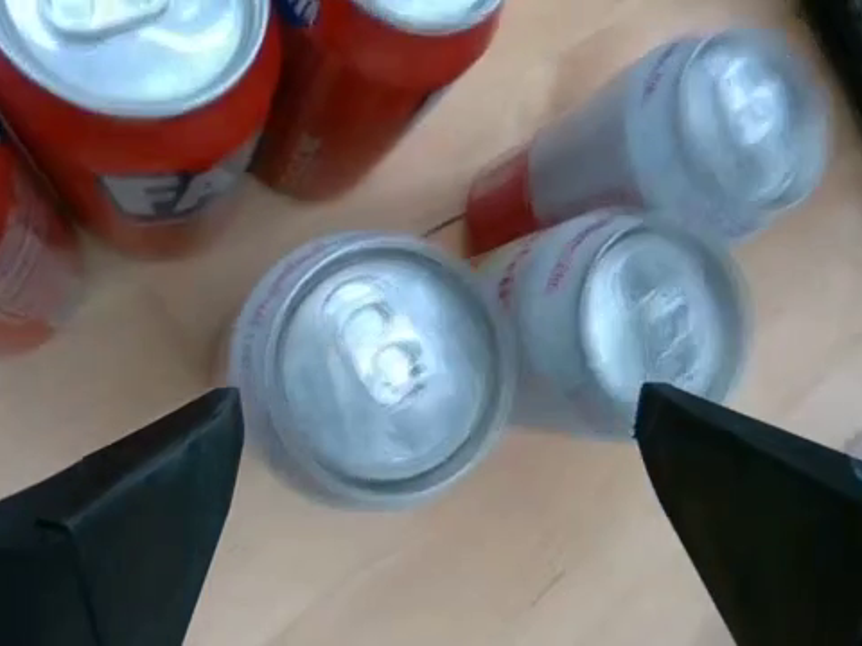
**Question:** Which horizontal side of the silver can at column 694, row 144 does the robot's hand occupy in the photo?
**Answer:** left

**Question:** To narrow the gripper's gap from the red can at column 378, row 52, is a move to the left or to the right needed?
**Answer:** left

